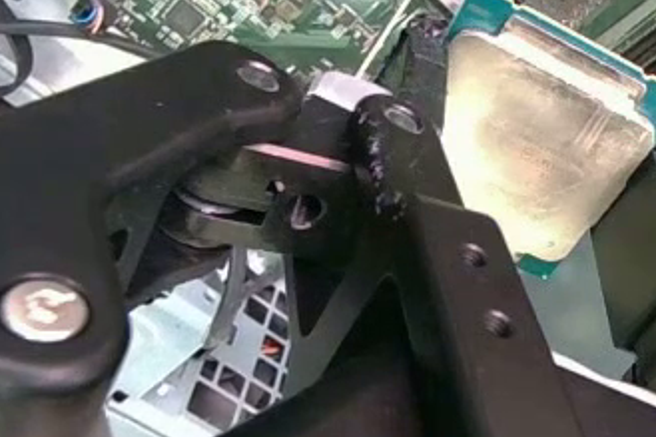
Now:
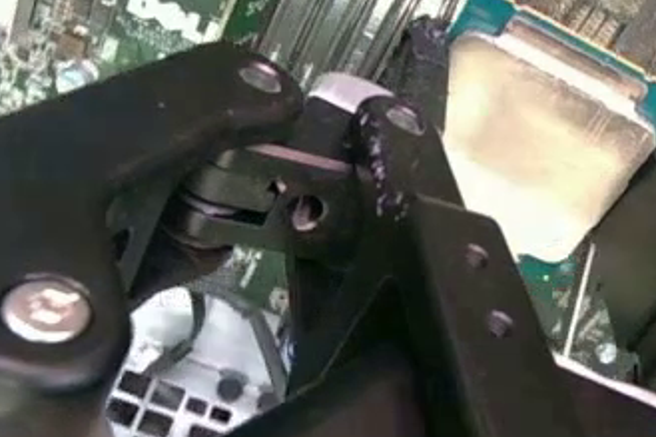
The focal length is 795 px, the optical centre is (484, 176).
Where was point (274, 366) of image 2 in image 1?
hidden
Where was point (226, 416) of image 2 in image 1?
hidden
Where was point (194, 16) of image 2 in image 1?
out of view
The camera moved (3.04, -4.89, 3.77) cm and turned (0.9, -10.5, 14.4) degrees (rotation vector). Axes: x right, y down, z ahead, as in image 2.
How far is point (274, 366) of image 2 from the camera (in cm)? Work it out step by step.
Match in image 1: hidden, so can't triangulate
Estimated depth ≈ 25.2 cm
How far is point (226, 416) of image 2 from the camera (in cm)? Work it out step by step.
Match in image 1: hidden, so can't triangulate
Estimated depth ≈ 31.3 cm
